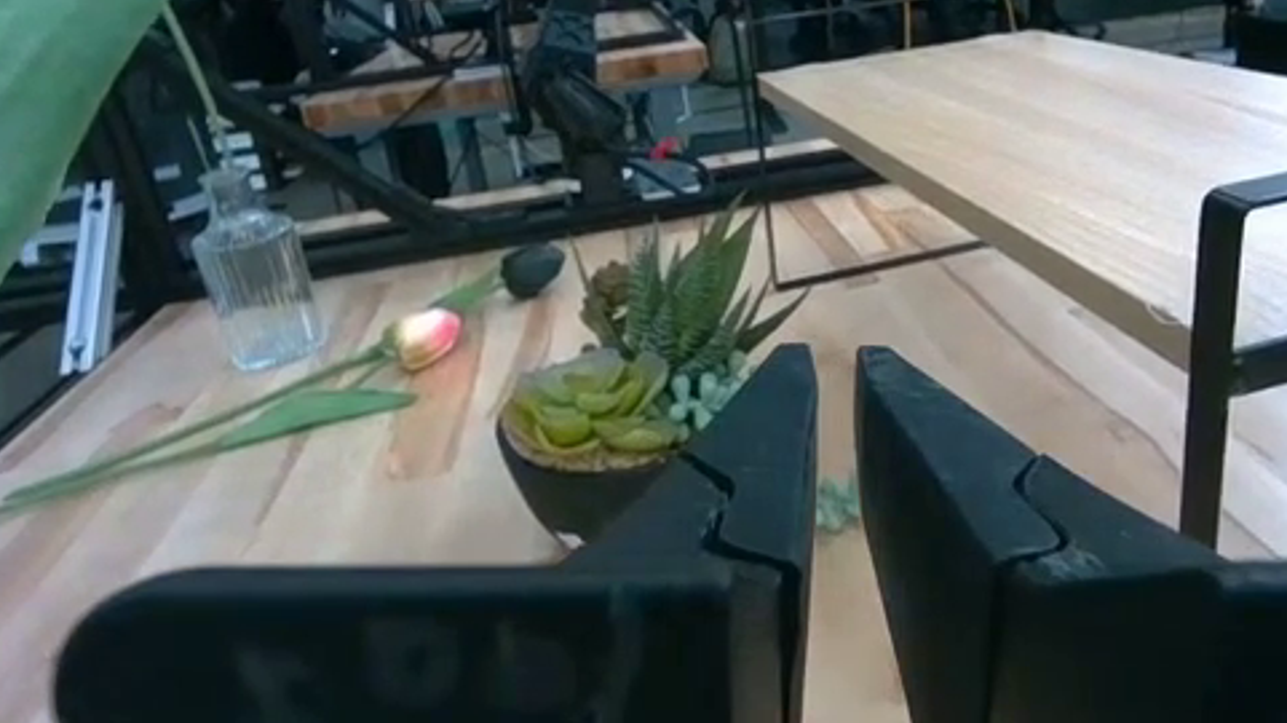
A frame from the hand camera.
Pushing the vase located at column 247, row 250 from its right side in the image, would it travel toward the middle or the edge of the photo?

The edge

Suppose the vase moved straight down the image without any sideways drift. Would it end up in the right half of the frame?

No

